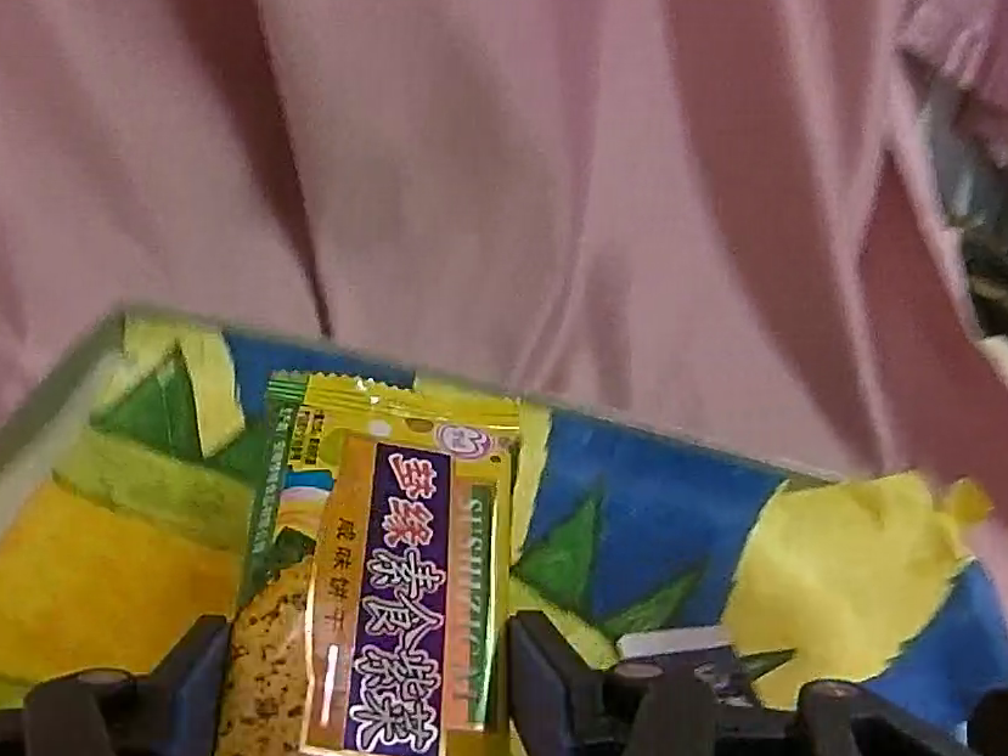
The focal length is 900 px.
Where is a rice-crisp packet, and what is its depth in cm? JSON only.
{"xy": [360, 750], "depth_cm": 12.5}
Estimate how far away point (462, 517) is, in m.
0.151
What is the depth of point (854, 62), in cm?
30.2
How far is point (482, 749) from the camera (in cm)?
12.8
